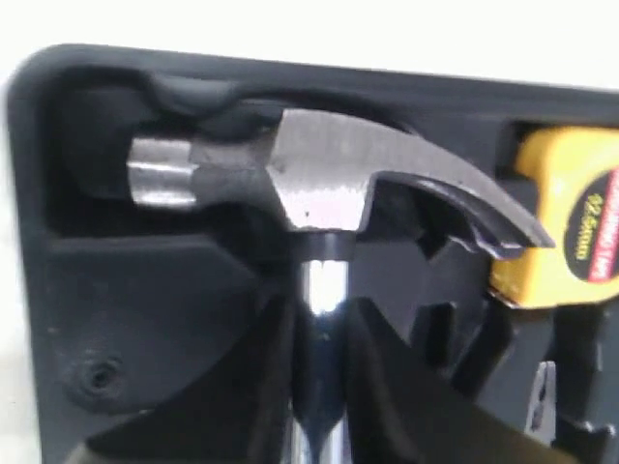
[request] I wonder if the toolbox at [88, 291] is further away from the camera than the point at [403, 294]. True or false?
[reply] false
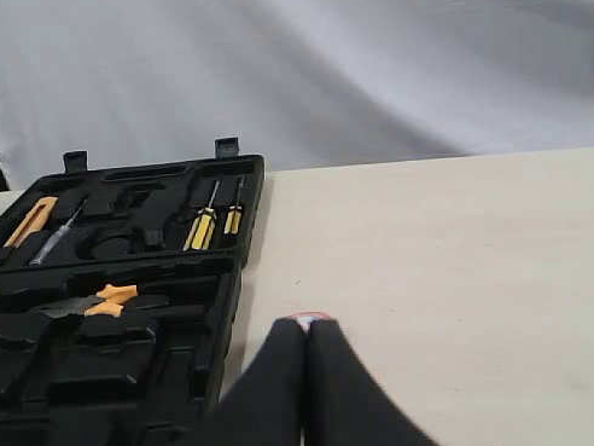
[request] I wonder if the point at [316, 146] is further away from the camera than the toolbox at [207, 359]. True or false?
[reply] true
